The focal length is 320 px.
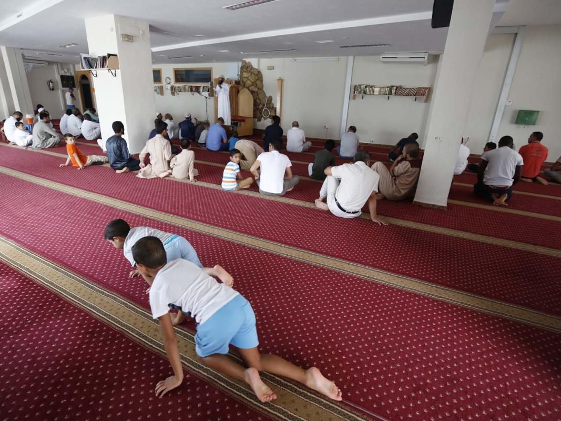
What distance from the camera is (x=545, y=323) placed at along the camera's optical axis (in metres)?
2.00

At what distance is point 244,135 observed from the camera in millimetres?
9613

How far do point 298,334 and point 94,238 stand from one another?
2035mm

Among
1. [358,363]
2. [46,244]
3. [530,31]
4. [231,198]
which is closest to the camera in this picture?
[358,363]

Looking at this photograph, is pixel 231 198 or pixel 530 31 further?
pixel 530 31

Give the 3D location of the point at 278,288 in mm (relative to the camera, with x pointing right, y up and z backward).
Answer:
(-13, -525, -2179)

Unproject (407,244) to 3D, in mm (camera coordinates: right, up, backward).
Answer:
(1137, -304, -2930)

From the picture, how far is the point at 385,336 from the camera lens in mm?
1802

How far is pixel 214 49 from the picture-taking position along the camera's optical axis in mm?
8228

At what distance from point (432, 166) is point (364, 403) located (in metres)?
3.03

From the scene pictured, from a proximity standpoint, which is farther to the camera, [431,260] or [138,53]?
[138,53]

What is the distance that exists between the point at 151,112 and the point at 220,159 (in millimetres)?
1605

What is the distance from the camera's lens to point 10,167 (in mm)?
4997

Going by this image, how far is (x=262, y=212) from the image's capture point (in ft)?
11.6

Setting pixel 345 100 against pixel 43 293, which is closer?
pixel 43 293

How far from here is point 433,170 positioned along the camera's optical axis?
148 inches

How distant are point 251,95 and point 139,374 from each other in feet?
30.0

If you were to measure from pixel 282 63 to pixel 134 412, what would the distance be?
32.5 feet

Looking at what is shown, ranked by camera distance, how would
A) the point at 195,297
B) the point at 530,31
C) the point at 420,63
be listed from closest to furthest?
the point at 195,297, the point at 530,31, the point at 420,63

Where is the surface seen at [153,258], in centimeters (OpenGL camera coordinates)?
(-52, -19, -130)

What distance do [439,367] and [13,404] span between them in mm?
1929

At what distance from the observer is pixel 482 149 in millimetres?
7603

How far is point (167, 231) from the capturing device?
2.94 meters
